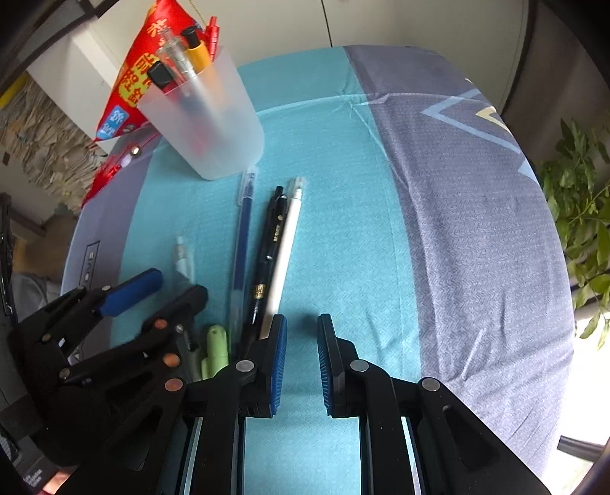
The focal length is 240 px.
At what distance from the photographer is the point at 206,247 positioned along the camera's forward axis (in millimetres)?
162

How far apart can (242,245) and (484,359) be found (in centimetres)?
17.0

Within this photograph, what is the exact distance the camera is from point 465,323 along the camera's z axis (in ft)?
0.356

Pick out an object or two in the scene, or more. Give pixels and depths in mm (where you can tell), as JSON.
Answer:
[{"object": "white pen", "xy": [286, 244], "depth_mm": 142}, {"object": "potted plant", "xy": [583, 213]}, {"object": "grey cloth band", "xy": [477, 213]}]

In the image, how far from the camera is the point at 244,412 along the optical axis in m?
0.063

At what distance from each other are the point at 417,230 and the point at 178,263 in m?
0.171

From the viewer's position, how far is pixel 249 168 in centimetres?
17.3

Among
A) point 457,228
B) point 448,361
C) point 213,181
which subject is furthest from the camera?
point 213,181

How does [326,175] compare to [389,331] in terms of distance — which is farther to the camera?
[326,175]

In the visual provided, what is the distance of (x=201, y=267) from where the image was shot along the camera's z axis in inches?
6.21

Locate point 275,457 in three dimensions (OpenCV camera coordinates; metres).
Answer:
(-0.016, 0.119, 0.104)

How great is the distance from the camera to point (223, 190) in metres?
0.178

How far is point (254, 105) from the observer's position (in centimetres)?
21.0

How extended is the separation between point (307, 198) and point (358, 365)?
0.376 feet

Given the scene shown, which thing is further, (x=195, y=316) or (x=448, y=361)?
(x=195, y=316)

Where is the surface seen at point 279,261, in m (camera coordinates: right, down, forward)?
(-0.014, 0.001, 0.139)

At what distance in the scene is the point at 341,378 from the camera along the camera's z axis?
0.242 ft

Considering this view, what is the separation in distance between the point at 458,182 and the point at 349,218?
0.292ft
